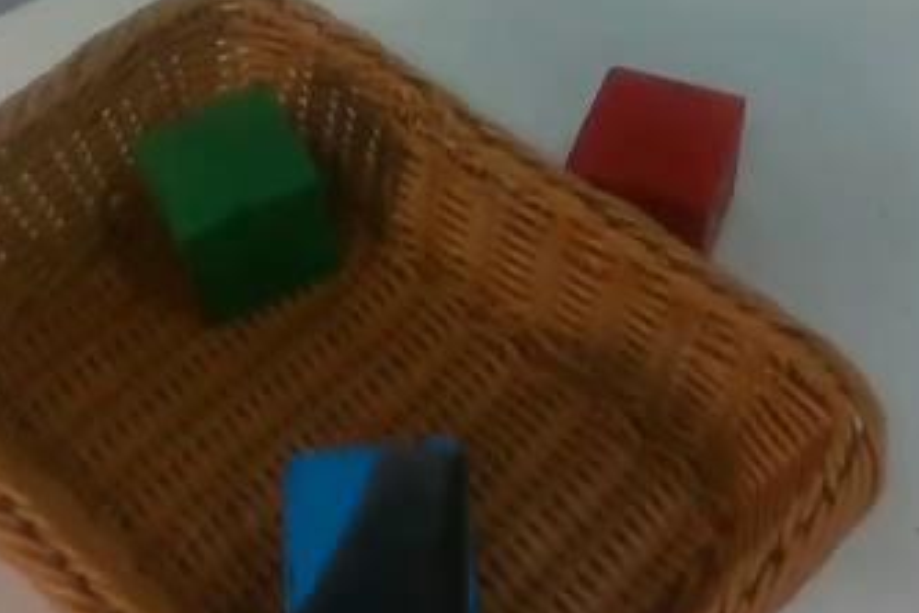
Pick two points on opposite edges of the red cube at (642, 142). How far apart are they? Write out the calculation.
Actual span ≈ 5.2 cm
Opposite edges: (586, 119), (734, 179)
Apparent span = √((734 - 586)² + (179 - 119)²) = 160 px
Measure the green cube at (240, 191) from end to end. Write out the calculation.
Actual span ≈ 6.9 cm
Opposite edges: (201, 108), (289, 295)
Apparent span = √((289 - 201)² + (295 - 108)²) = 207 px
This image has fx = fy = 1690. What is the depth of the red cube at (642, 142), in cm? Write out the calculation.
Depth = focal length × actual span / apparent span = 1690 × 5.2 / 160 = 54.9 cm
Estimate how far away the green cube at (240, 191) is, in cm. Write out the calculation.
Depth = focal length × actual span / apparent span = 1690 × 6.9 / 207 = 56.3 cm
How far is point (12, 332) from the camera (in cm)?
56.1
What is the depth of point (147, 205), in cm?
59.6
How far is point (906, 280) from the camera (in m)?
0.571
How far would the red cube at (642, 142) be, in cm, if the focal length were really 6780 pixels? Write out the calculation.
Depth = focal length × actual span / apparent span = 6780 × 5.2 / 160 = 220.3 cm
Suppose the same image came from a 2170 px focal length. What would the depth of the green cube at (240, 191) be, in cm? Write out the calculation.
Depth = focal length × actual span / apparent span = 2170 × 6.9 / 207 = 72.3 cm
